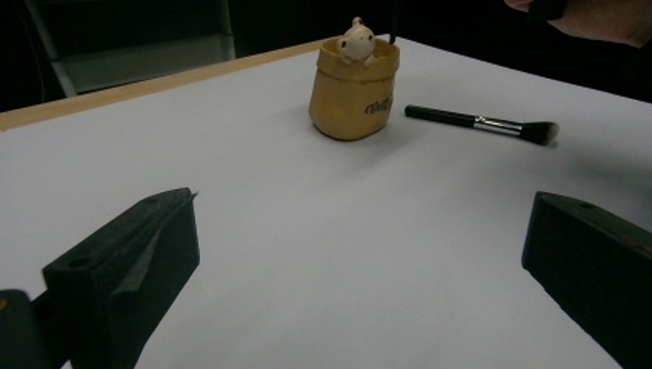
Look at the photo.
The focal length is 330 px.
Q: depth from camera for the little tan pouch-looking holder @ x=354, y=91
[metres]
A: 0.292 m
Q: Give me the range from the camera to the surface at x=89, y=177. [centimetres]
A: 26.1 cm
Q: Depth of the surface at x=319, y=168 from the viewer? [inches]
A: 11.3 in
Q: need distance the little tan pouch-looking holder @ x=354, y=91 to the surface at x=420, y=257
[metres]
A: 0.154 m
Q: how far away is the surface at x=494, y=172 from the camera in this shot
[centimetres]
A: 29.3 cm
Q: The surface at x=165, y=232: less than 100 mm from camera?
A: yes
